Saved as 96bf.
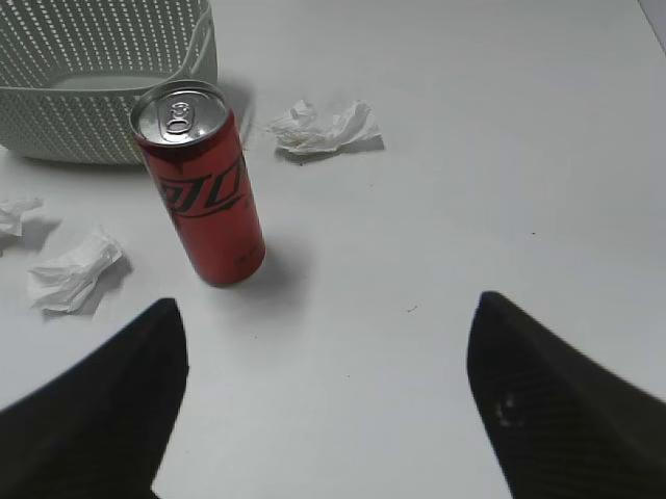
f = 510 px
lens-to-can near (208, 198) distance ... 307 millimeters.
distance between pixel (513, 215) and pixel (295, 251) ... 179 millimeters.
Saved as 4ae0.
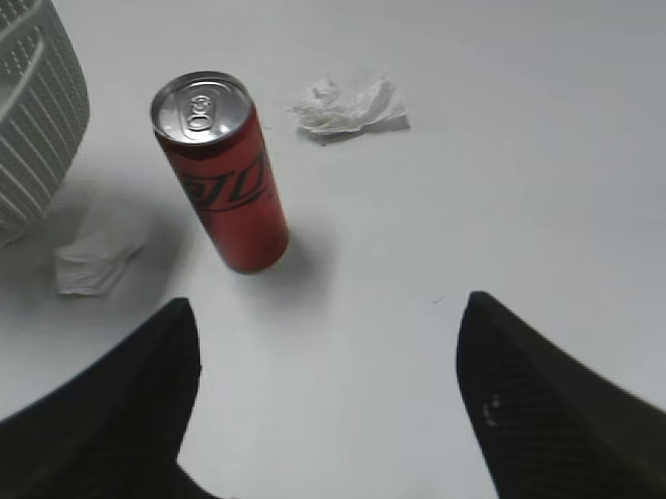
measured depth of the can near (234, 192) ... 301 millimeters.
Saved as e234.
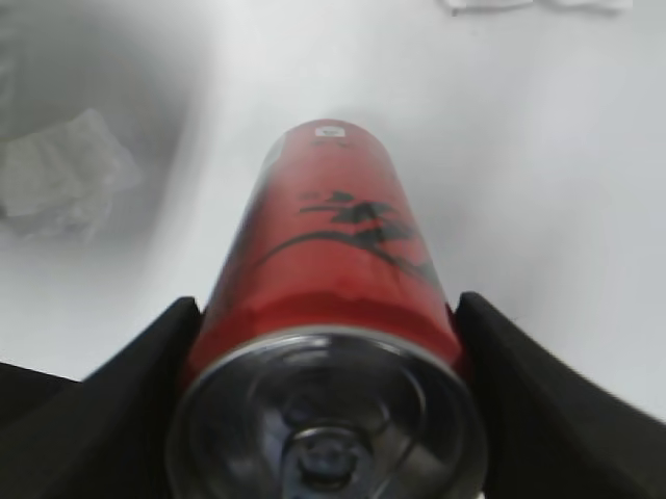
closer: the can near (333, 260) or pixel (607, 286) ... The can near (333, 260).
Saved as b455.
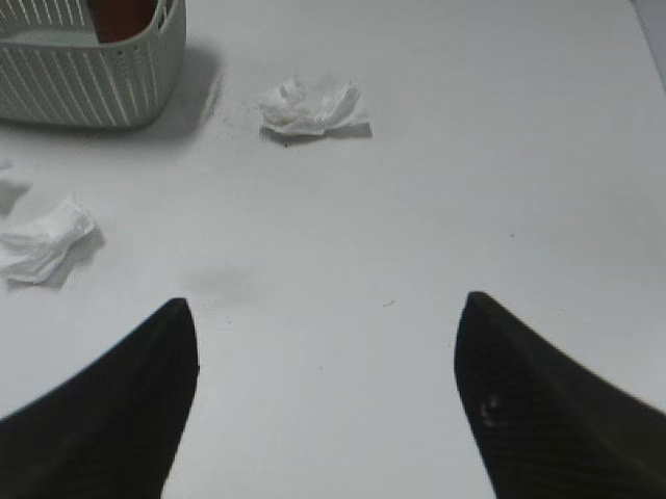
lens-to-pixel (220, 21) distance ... 546 millimeters.
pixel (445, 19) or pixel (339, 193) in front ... Pixel (339, 193).
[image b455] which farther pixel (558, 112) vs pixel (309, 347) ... Pixel (558, 112).
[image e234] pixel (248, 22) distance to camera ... 238 millimeters.
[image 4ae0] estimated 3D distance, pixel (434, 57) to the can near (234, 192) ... 293 millimeters.
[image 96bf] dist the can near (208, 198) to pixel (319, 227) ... 128 millimeters.
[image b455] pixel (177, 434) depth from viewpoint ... 107 millimeters.
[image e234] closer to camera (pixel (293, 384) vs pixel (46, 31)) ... Pixel (293, 384).
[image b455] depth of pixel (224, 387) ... 329 millimeters.
